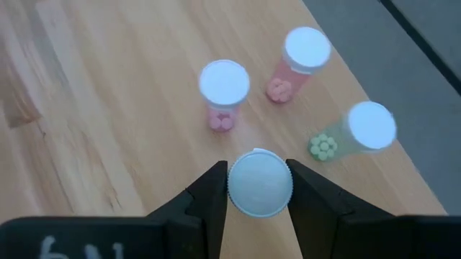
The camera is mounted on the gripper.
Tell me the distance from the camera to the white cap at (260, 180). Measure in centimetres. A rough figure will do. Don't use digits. Nine centimetres.
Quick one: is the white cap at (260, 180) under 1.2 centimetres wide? Nope.
